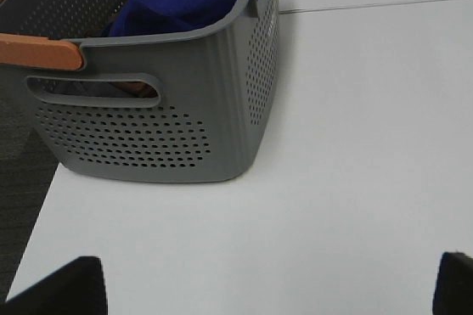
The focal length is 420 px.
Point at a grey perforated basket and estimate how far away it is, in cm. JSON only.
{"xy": [170, 116], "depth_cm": 37.9}
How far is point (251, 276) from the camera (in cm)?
38.6
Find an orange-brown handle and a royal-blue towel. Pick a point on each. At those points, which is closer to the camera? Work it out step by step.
Orange-brown handle: pixel (38, 53), depth ~ 32.6 cm
Royal-blue towel: pixel (174, 8), depth ~ 52.3 cm
Compare the depths: 32.6 < 52.3
Closer: orange-brown handle
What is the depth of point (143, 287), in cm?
38.7
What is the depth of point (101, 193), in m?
0.46
